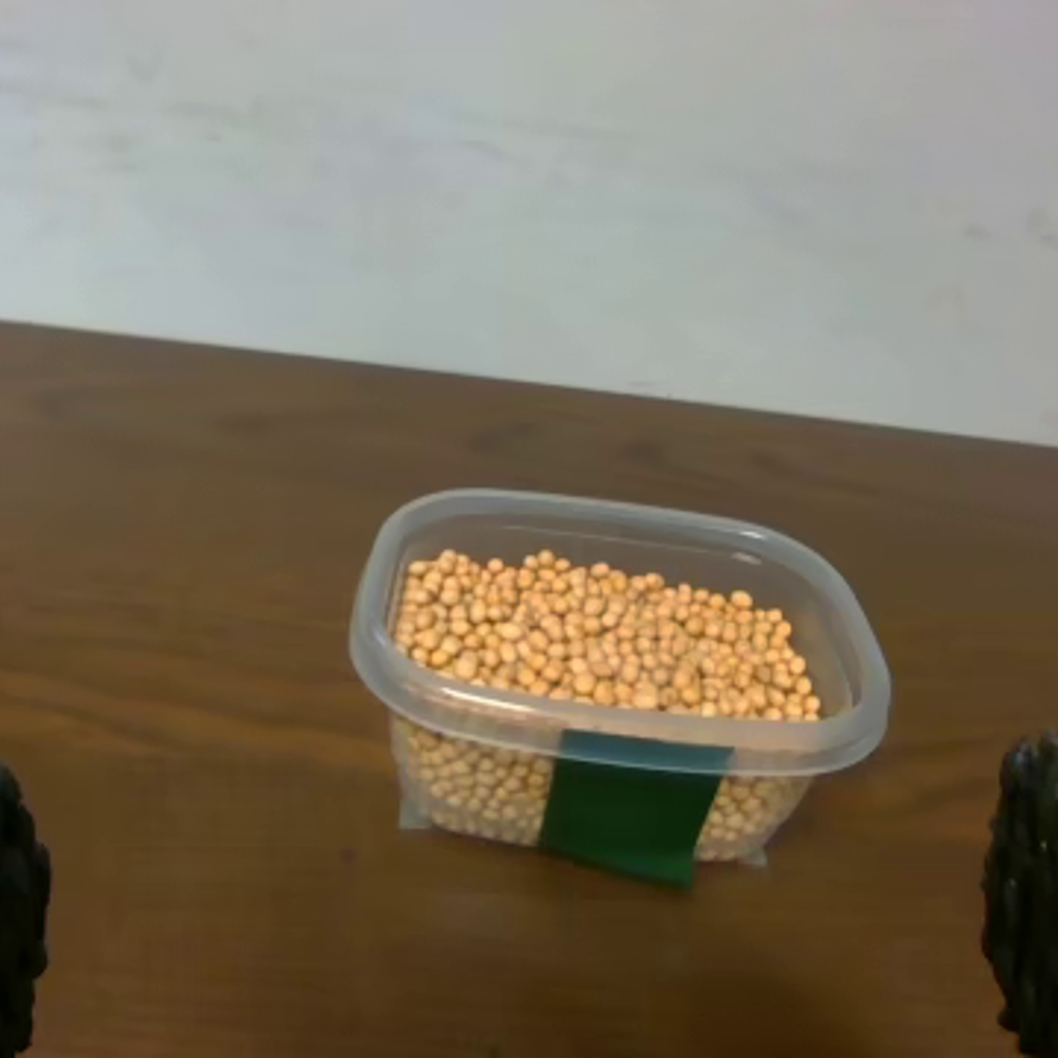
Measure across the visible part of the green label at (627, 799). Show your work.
Actual size ≈ 4.5 cm
Endpoints: (554, 781), (702, 818)
Apparent size = √((702 - 554)² + (818 - 781)²) = 153 px
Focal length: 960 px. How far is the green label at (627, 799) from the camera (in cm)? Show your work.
Depth = focal length · actual size / apparent size = 960 · 4.5 / 153 = 28.2 cm
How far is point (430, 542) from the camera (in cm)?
33.2
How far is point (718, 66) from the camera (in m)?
0.537
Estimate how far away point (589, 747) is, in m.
0.251
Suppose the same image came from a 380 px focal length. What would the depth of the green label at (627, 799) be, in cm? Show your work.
Depth = focal length · actual size / apparent size = 380 · 4.5 / 153 = 11.2 cm
